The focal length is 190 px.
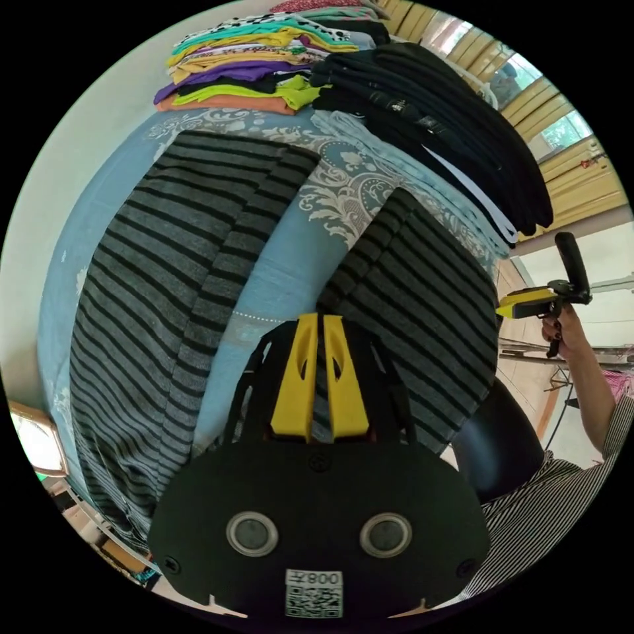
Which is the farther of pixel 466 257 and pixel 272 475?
pixel 466 257

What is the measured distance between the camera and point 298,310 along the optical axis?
29.5 cm

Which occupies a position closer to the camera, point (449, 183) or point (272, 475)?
point (272, 475)

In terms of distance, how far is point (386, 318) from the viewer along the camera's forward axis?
0.29 metres

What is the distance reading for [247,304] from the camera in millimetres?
285

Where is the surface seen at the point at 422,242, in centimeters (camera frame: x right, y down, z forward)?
(20.1, -15.5, 30.7)

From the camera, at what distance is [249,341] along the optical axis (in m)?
0.28

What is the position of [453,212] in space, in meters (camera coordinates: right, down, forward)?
(0.329, -0.267, 0.333)

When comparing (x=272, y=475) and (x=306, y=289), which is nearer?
(x=272, y=475)

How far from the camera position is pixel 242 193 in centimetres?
26.0

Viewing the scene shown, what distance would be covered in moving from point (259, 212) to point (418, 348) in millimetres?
352

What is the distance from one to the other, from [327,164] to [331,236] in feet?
0.60

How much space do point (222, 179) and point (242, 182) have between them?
0.05m

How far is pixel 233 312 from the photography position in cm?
28.1

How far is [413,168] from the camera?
11.67 inches

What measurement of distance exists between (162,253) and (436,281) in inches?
19.66

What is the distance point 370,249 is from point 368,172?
0.20m

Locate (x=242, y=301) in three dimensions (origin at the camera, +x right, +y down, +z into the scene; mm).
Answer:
(-124, -34, 284)

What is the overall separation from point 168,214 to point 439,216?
56.6 centimetres

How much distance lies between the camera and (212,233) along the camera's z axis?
0.830 ft

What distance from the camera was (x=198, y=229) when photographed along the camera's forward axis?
24.9cm
